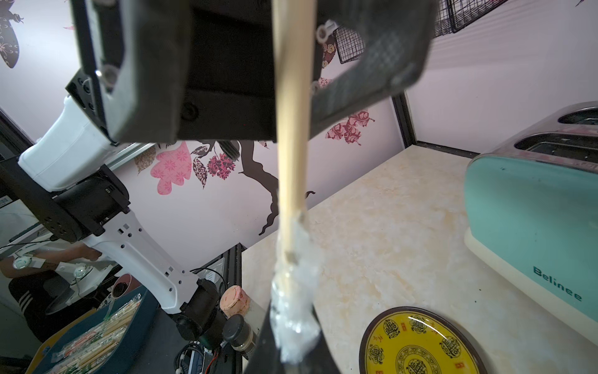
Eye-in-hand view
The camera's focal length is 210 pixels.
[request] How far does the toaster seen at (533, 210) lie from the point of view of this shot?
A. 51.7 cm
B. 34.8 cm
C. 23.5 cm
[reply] C
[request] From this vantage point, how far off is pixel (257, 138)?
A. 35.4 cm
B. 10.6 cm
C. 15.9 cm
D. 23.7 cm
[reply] B
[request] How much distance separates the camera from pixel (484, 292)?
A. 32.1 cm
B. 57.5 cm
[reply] A
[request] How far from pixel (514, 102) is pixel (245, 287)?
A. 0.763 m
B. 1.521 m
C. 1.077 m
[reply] A
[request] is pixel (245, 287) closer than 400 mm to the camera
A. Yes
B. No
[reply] B
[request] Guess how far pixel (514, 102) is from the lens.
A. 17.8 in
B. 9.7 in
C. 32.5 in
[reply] A
